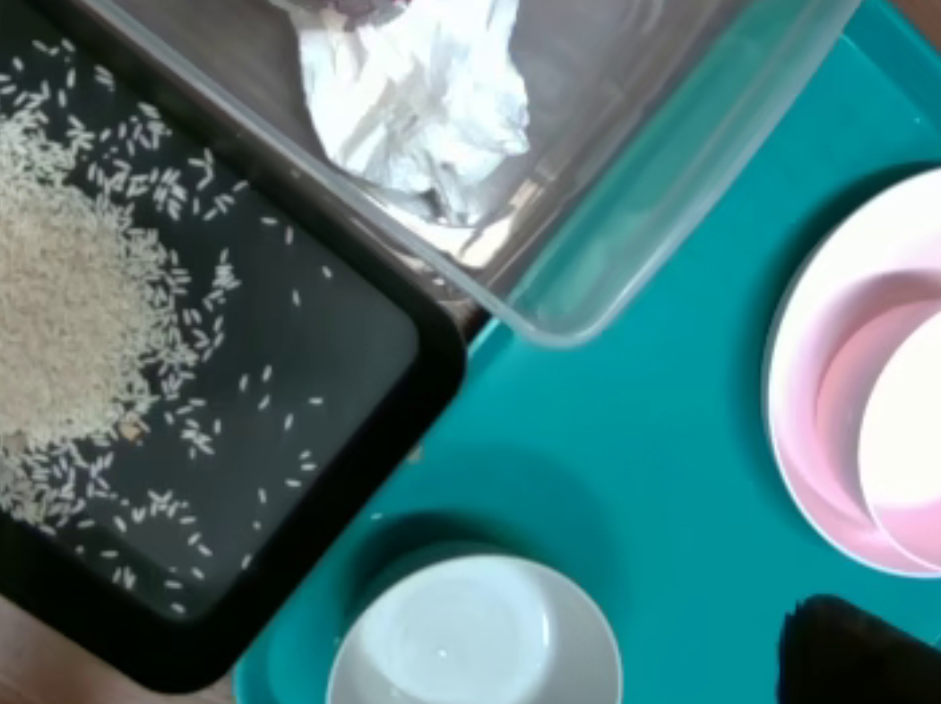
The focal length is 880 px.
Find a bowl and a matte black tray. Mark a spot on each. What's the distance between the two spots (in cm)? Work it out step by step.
Bowl: at (477, 673), depth ~ 39.0 cm
Matte black tray: at (321, 334), depth ~ 36.2 cm
Difference across the image ~ 16.7 cm
Depth difference = 39.0 - 36.2 = 2.8 cm
Total distance = sqrt(difference across the image**2 + depth difference**2) = sqrt(16.7**2 + 2.8**2) = 16.9 cm
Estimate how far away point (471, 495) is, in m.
0.381
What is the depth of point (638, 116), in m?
0.357
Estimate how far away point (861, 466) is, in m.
0.358
